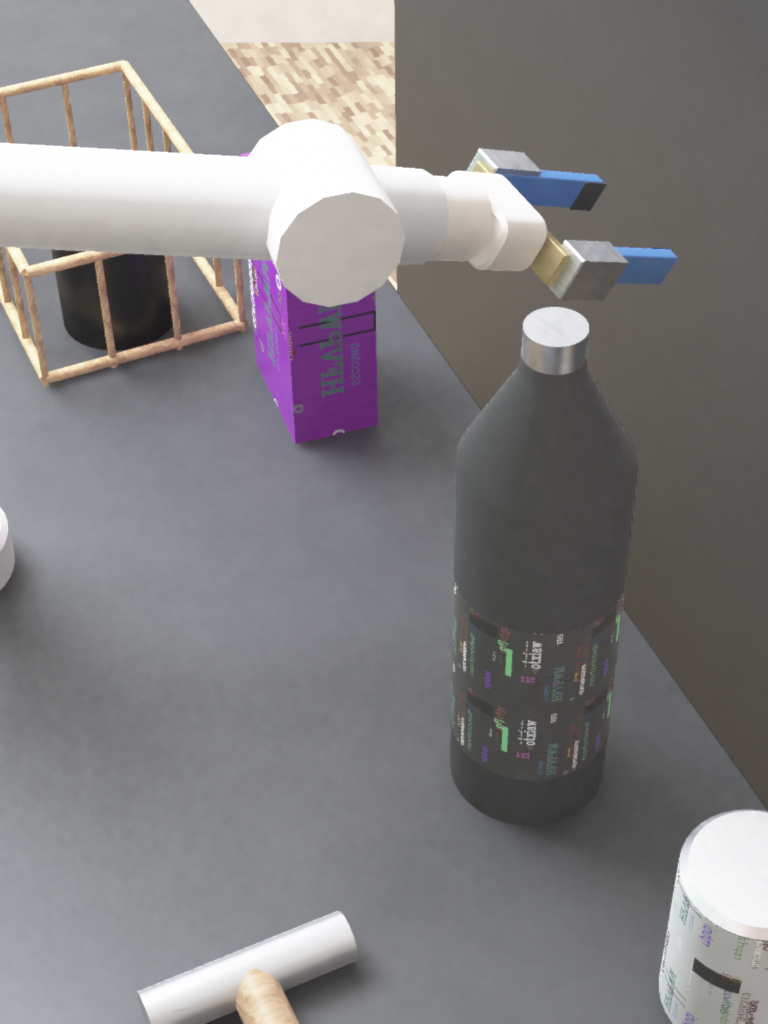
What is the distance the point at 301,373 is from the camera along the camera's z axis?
117.6 centimetres

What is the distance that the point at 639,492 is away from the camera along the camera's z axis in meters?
1.722

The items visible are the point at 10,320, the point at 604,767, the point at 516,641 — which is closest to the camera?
the point at 516,641

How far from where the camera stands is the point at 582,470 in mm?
813

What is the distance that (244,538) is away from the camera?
1.148m

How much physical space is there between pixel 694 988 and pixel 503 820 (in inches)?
6.53

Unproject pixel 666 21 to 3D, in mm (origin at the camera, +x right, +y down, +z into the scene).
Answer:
(229, -397, 1423)

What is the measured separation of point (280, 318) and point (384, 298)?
0.632 ft

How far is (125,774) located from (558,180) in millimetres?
447

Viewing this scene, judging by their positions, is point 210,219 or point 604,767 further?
point 604,767

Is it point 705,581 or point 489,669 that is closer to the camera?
point 489,669

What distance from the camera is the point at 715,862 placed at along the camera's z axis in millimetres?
823

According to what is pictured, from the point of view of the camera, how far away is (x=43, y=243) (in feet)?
2.986

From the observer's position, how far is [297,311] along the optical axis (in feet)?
3.744

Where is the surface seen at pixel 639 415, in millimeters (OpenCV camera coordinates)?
(243, -92, 1674)

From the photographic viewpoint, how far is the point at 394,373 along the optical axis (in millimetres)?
1273

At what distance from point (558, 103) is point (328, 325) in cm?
59.7
